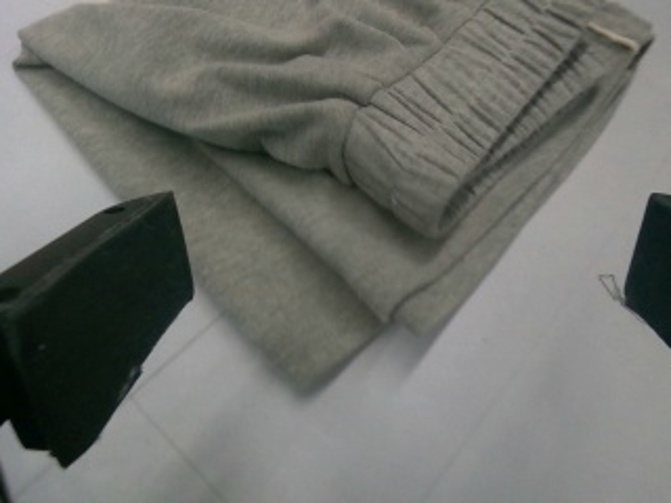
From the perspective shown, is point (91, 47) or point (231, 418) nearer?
point (231, 418)

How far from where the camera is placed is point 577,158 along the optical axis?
8.09 inches

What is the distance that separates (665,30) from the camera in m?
0.249

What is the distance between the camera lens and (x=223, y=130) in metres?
0.168

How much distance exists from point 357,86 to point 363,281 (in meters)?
0.068

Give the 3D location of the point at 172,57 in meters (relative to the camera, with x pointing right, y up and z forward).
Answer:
(-0.061, 0.073, 0.177)

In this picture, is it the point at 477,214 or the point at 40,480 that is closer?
the point at 40,480

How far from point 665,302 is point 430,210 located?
8.1cm

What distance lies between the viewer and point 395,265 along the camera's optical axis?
0.157 metres

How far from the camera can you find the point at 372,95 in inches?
6.27

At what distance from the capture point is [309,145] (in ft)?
0.528

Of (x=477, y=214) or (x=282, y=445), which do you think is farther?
(x=477, y=214)

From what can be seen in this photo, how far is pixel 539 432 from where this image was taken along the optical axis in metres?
0.157

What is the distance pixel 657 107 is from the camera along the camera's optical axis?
0.224 metres

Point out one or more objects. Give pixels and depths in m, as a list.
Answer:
- shorts (351,158): 0.158 m

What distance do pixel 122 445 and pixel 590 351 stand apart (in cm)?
16.9

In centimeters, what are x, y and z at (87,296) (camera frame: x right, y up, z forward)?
(-3.4, -0.6, 6.6)

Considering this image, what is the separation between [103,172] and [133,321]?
0.128 m
